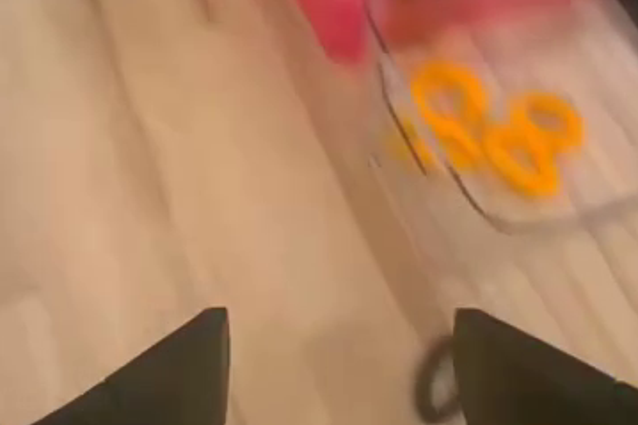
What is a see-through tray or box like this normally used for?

It is normally used for holding or storing small items.

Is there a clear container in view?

Yes, at the upper right.

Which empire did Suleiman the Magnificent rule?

The Ottoman Empire.

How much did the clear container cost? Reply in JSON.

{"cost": null, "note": "can't tell from the photo"}

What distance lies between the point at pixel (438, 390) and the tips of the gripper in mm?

256 mm

